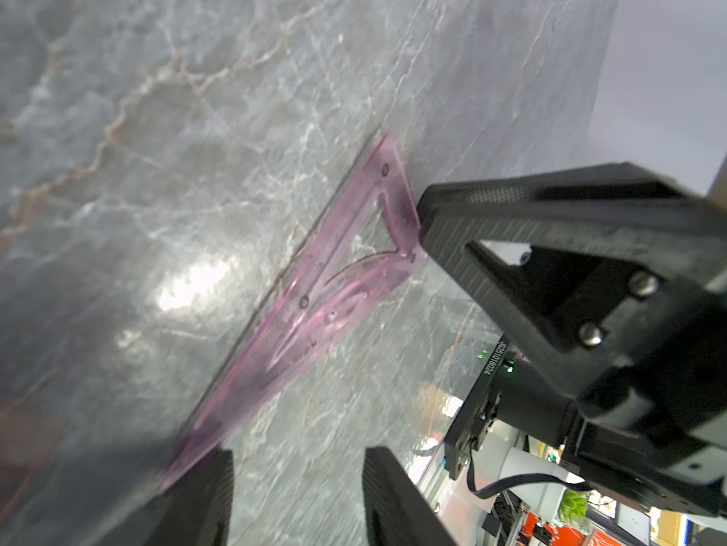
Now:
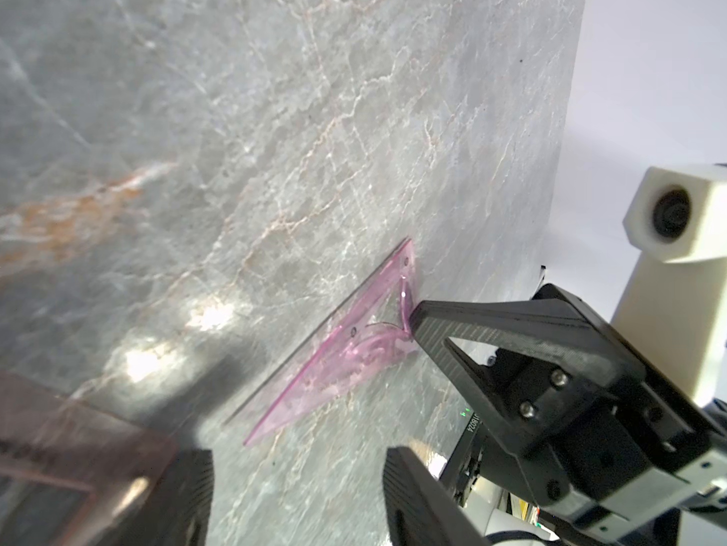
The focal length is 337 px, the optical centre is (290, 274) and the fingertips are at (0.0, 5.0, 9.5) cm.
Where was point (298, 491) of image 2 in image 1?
[265, 455]
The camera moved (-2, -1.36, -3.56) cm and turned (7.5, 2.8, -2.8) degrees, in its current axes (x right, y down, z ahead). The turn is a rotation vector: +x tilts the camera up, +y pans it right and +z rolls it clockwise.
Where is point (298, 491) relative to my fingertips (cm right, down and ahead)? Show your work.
Same point in image 1: (265, 455)
Lens distortion: small
With the camera's turn undone = (265, 455) rotated by (-7.5, -2.8, 2.8) degrees = (235, 516)
Parallax in x = 235 - 298 = -63 px
Pixels from centre = 235 - 290 = -55 px
Depth = (focal length · move right - pixels from centre · move ahead) / parallax = (337 · (-2) - (-55) · (-3.56)) / (-63) = (-674 - 195.8) / (-63) = -869.8 / (-63) = 13.8 cm
Right of the camera ≈ 0.4 cm
Down from the camera ≈ 8.3 cm
Offset = (right, down, depth) - fingertips = (0.4, 8.3, 13.8) - (0.0, 5.0, 9.5) = (0.4, 3.3, 4.3) cm
Between the fingers? no
